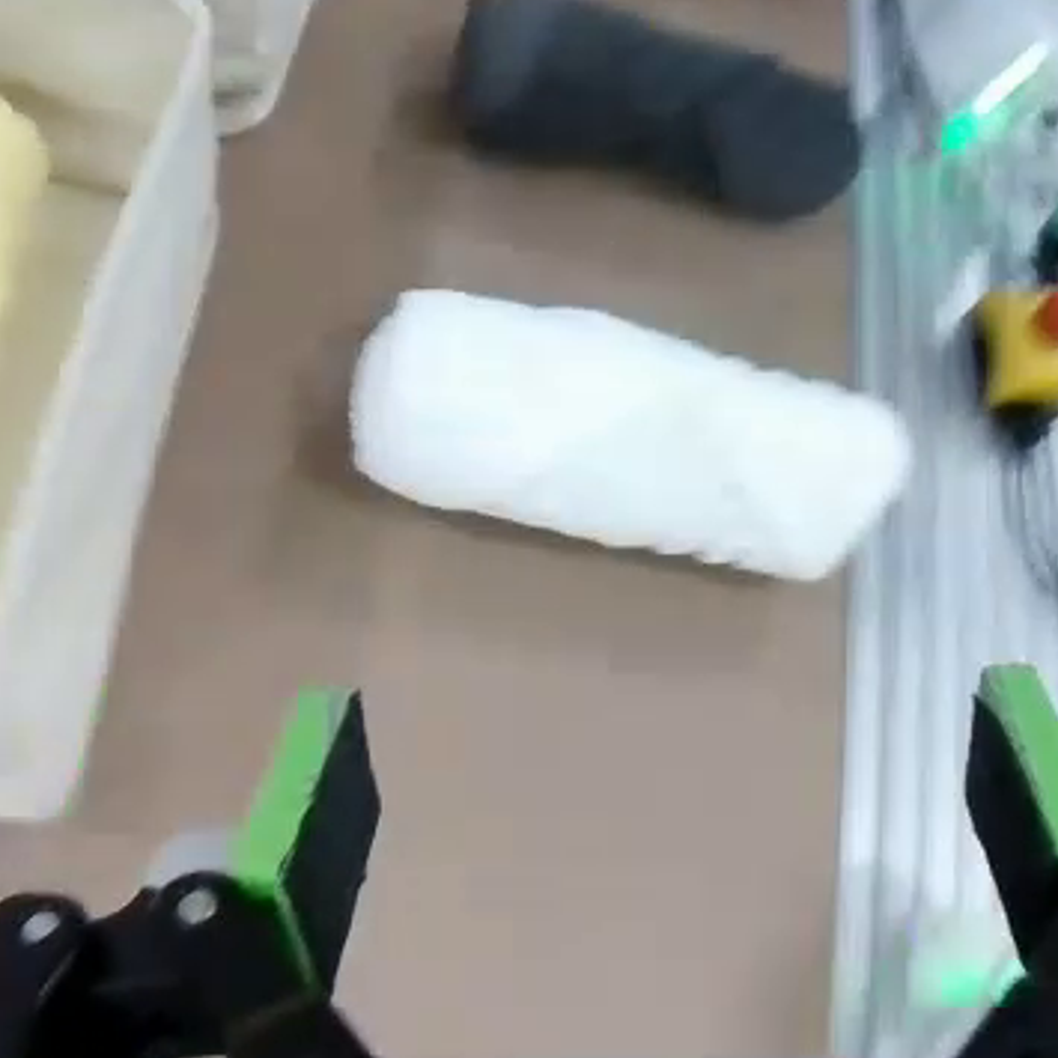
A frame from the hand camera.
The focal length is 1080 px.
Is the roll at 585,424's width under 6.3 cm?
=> nope
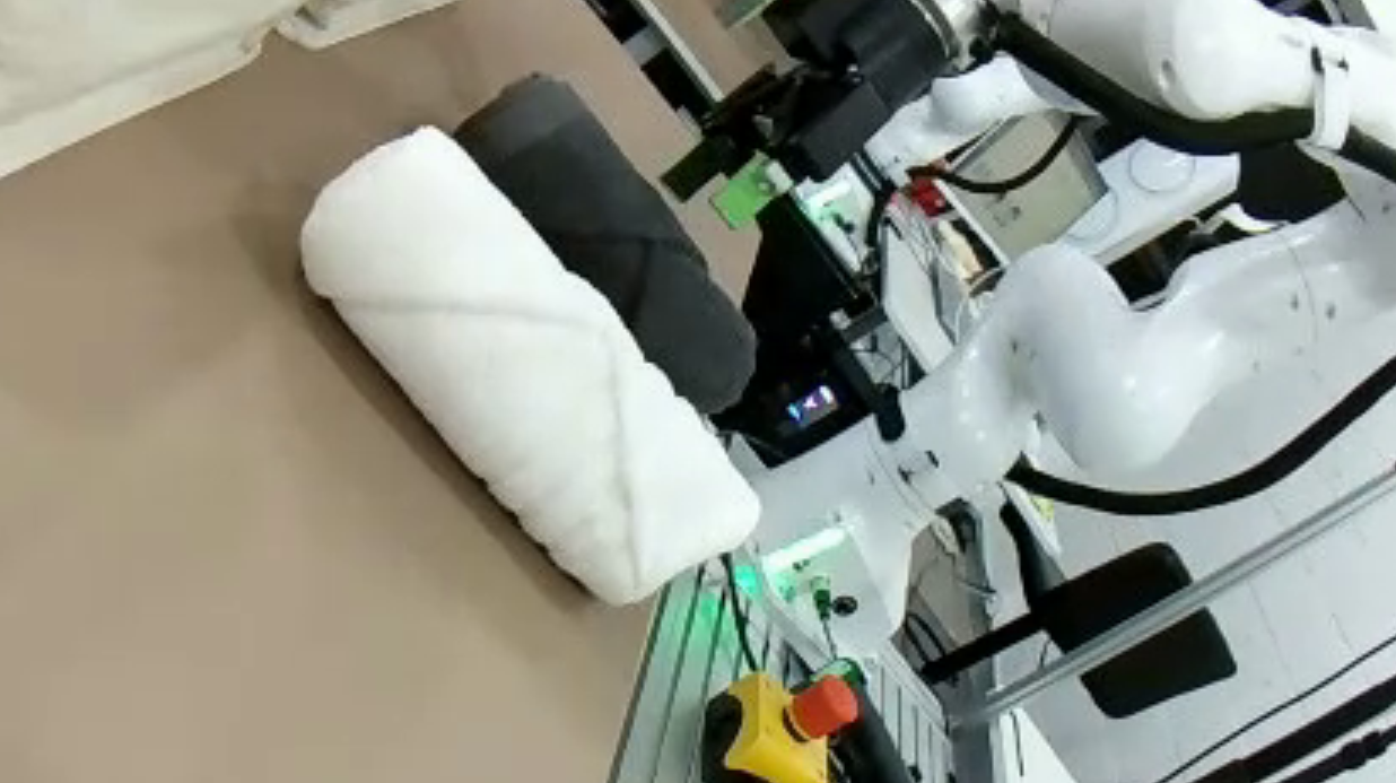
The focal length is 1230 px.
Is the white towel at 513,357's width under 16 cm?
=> yep
